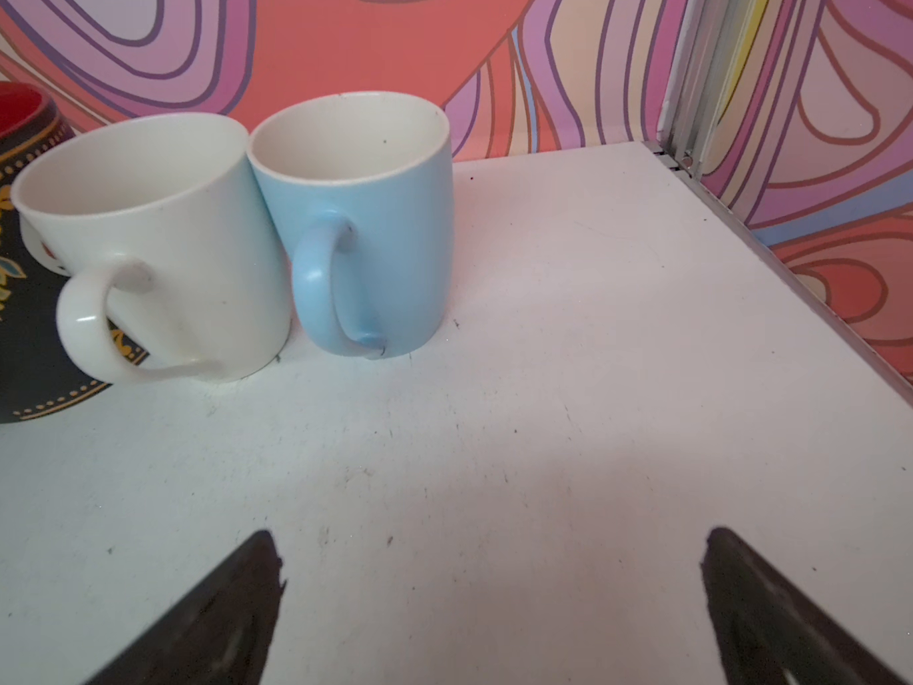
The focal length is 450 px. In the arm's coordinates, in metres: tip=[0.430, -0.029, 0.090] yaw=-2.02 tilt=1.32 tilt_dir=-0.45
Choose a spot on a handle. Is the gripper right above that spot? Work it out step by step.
Handle: at (329, 237)
Spot straight below the gripper: (484, 658)
Offset right in the picture ≈ -0.049 m
Offset up in the picture ≈ 0.087 m
Picture right, in the arm's axes = (cos(yaw), sin(yaw)) = (cos(-2.02), sin(-2.02)) = (-0.434, -0.901)
Picture up, in the arm's axes = (-sin(yaw), cos(yaw)) = (0.901, -0.434)
Move = offset right * picture right + offset up * picture up = -0.049 * (-0.434, -0.901) + 0.087 * (0.901, -0.434) = (0.100, 0.006) m
New position = tip + move = (0.430, -0.029) + (0.100, 0.006) = (0.530, -0.023) m
Length of the move = sqrt(0.100^2 + 0.006^2) = 0.100 m
Lined up (within 0.02 m)? 0.100 >= 0.02, so no
